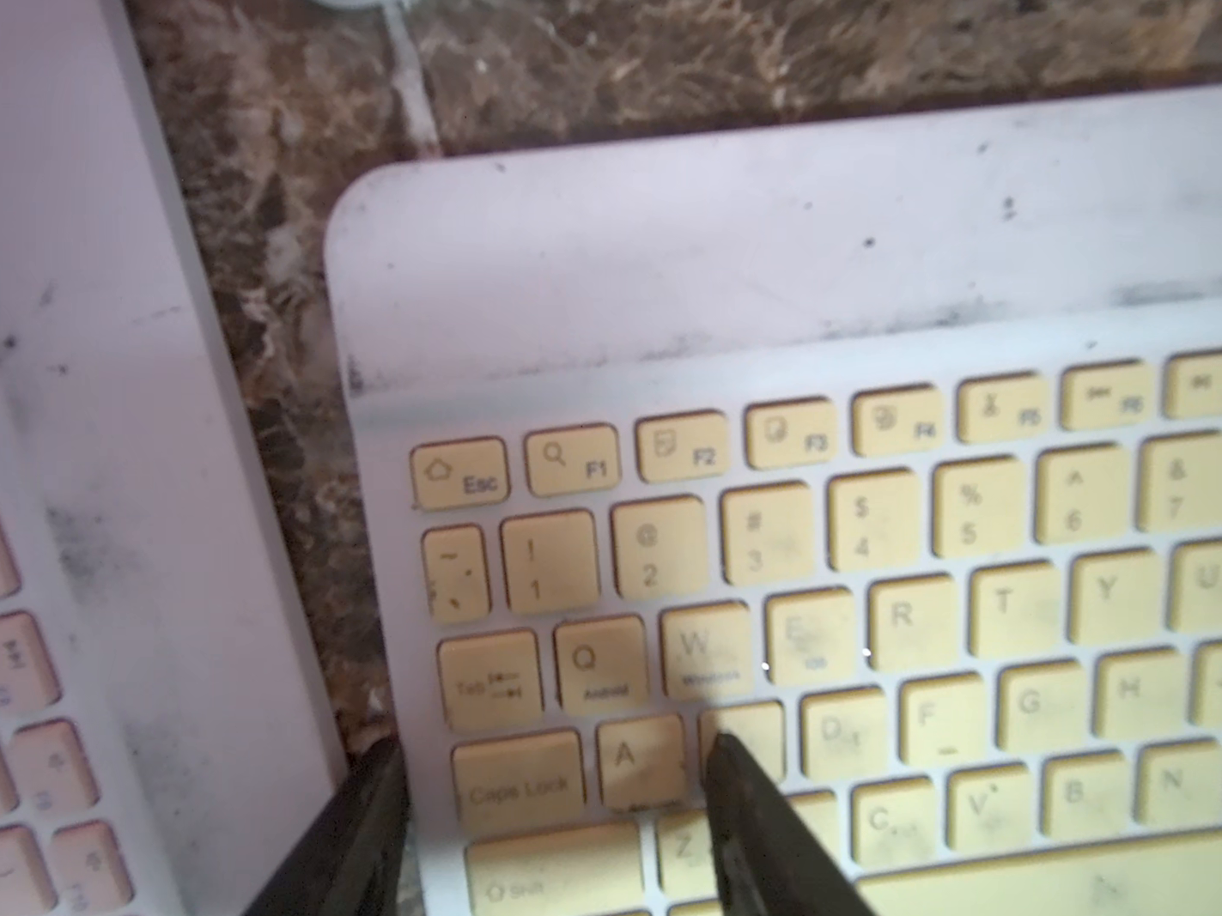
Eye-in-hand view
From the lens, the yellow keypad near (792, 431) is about 3.3 inches away.
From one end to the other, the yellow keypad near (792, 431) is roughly 0.6 inches.
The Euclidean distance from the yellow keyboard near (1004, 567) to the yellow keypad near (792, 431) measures 1.5 inches.
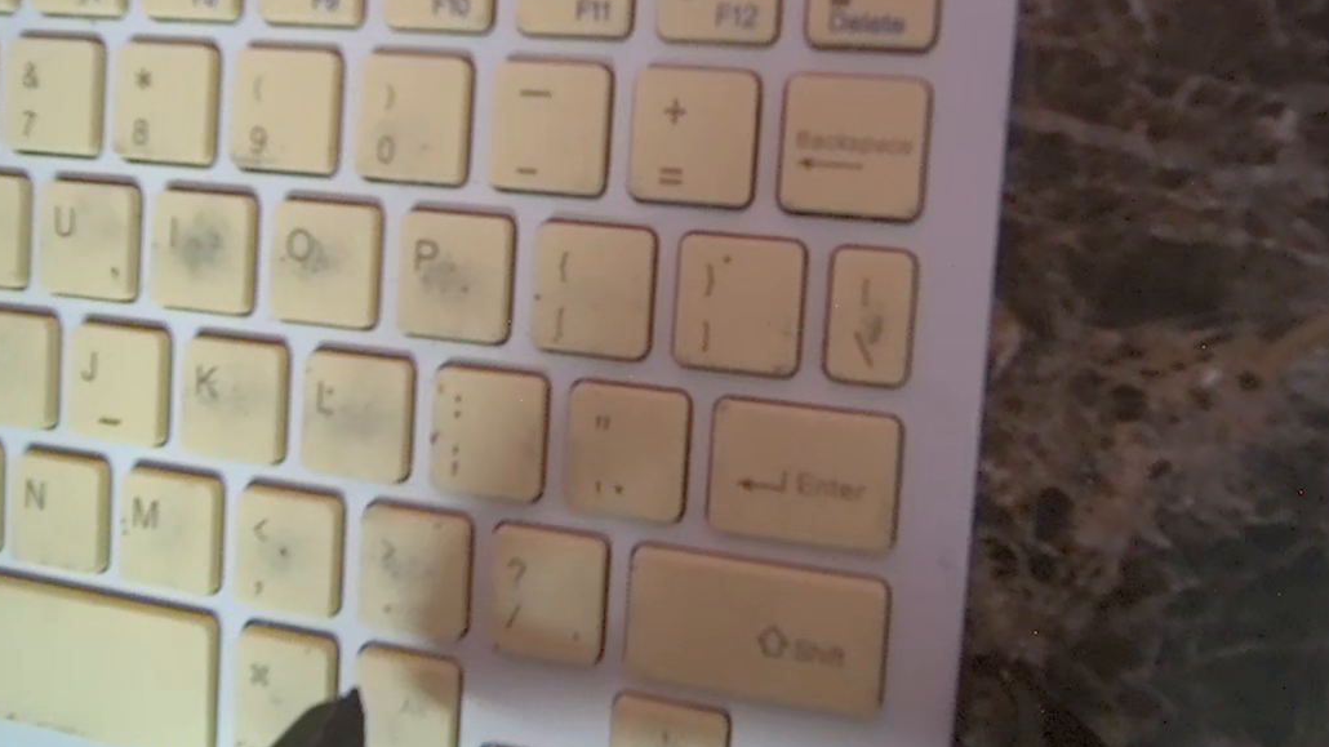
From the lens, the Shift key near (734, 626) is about 3.8 inches away.
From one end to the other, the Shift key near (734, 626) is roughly 1.1 inches.
